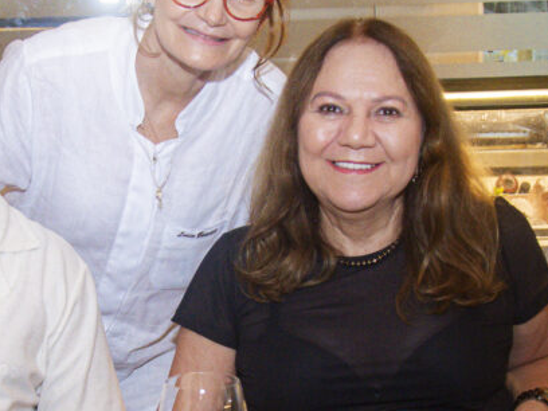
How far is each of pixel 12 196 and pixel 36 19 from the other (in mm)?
1302

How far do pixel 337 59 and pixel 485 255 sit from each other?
45 centimetres

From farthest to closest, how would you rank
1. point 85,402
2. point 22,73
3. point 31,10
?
point 31,10, point 22,73, point 85,402

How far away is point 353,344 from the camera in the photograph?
1910mm

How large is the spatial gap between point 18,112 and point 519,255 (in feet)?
3.55

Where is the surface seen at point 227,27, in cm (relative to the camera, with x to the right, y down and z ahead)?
(-9, -35, 209)

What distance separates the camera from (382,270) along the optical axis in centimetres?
199

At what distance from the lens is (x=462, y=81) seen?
378 cm

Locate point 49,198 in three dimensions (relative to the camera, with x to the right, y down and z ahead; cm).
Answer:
(-50, -2, 237)

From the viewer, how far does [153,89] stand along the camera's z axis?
2.31 m

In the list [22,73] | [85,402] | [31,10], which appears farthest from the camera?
[31,10]

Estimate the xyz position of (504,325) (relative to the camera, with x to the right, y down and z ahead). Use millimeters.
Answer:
(412, 218, 2018)

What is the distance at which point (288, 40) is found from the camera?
3.66m

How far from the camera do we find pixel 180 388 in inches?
47.8

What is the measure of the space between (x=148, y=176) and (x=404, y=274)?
2.10ft

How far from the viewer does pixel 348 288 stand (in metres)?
1.97

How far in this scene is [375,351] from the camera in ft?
6.26

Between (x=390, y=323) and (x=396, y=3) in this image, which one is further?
(x=396, y=3)

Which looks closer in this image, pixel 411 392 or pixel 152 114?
pixel 411 392

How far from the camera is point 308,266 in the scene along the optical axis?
6.46ft

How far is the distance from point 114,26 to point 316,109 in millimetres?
598

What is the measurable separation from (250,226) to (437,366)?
0.43 meters

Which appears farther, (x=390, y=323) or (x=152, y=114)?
(x=152, y=114)
